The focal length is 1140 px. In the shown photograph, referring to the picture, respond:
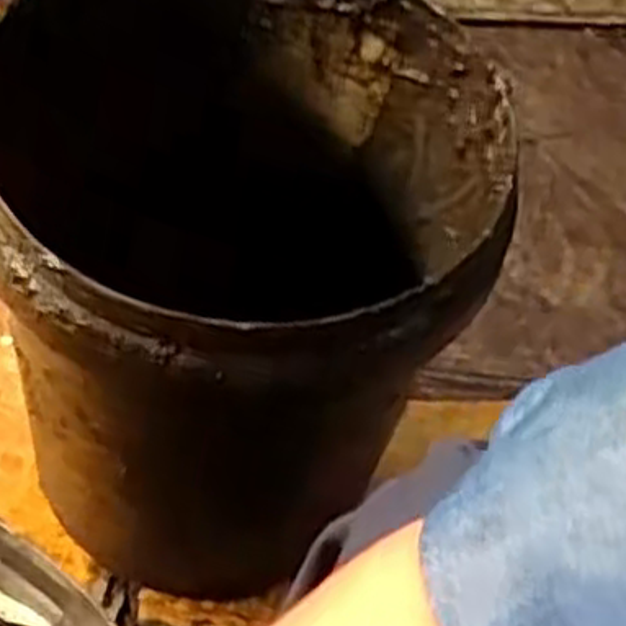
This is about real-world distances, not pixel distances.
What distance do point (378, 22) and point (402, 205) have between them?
113 mm

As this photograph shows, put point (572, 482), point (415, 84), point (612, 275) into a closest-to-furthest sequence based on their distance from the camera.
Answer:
point (572, 482), point (415, 84), point (612, 275)

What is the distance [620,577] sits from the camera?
254 millimetres

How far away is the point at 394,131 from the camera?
2.346ft

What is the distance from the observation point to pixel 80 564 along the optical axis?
78.0cm

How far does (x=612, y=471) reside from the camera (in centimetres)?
26.1

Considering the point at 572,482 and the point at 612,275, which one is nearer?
the point at 572,482

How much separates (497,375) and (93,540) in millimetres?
334

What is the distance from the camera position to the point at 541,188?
97.5 cm

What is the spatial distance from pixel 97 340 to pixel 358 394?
0.133 meters

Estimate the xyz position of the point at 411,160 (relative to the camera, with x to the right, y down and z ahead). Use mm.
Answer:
(60, -92, 714)

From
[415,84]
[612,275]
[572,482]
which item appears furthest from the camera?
[612,275]

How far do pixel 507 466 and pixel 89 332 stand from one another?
0.305 meters

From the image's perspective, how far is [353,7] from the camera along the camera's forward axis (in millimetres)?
689

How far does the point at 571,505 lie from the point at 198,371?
297 millimetres

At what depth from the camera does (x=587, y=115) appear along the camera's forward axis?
100.8cm

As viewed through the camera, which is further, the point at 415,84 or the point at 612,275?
the point at 612,275

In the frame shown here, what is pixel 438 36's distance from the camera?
2.164 feet

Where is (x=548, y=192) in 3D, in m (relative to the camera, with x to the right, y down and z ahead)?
(0.195, -0.099, 0.972)

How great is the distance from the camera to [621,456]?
26.0cm

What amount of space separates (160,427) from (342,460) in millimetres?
98

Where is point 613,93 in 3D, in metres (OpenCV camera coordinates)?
(0.258, -0.187, 1.016)
